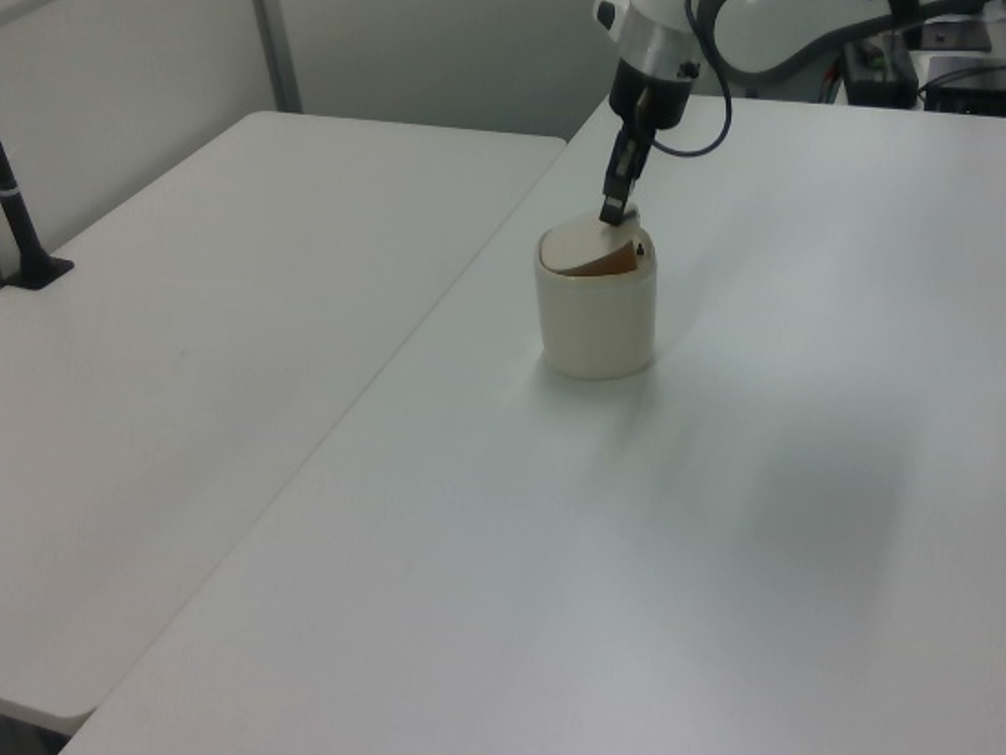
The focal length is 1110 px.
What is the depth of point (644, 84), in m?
1.04
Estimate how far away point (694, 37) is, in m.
0.99
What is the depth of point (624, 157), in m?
1.07
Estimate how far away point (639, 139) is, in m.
1.07
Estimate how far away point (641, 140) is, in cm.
107.0
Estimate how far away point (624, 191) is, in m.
1.10
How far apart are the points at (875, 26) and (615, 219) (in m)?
0.37
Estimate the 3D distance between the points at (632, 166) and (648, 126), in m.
0.05
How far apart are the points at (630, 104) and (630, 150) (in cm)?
4.5
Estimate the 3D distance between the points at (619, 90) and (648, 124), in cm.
4.3
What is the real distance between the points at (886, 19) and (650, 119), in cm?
26.0
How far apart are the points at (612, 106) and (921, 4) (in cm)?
31.9
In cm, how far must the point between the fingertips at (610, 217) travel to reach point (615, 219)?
1.5
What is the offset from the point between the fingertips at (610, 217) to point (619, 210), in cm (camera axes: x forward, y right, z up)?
-1.7, 0.8, 0.5
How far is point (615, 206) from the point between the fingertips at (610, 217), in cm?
2.8
